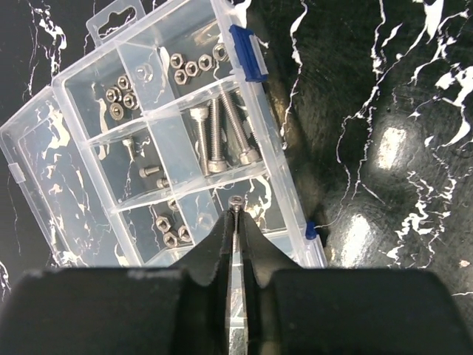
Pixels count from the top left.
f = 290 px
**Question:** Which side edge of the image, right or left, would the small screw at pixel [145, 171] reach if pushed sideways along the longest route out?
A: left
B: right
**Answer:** B

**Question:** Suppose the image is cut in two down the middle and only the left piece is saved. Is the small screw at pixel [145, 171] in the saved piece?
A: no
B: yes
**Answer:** B

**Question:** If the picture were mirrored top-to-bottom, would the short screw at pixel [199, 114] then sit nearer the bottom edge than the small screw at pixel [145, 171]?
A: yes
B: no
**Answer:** A

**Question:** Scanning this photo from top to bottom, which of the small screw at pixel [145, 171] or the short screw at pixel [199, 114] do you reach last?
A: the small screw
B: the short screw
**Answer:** A

